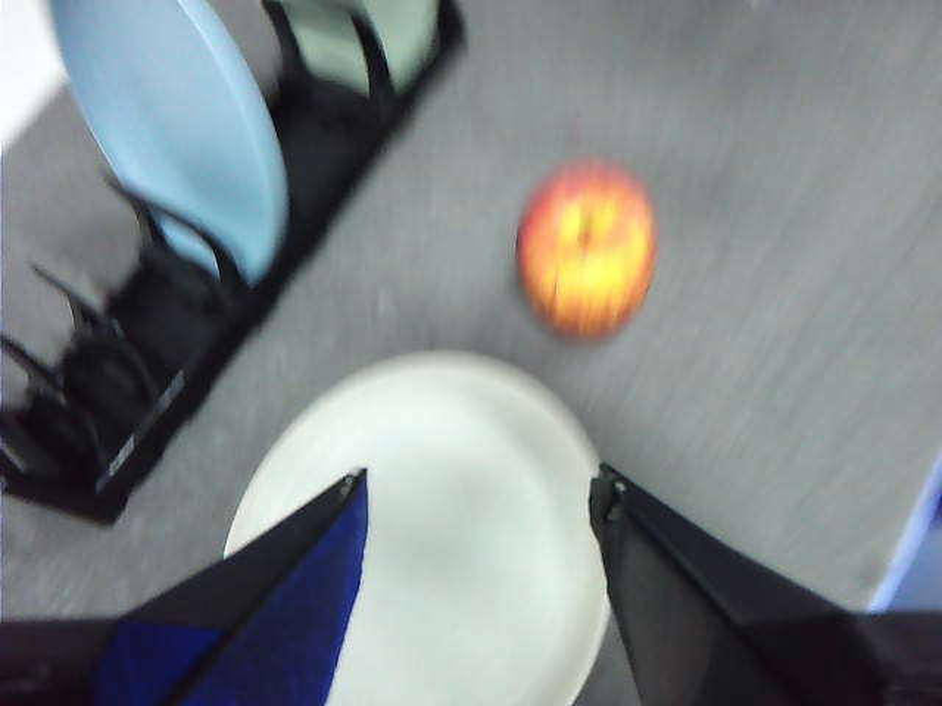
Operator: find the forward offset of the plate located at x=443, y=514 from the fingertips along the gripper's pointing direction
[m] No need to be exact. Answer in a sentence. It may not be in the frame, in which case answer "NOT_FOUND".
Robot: To be level with the plate located at x=443, y=514, the gripper must still advance 0.18 m.
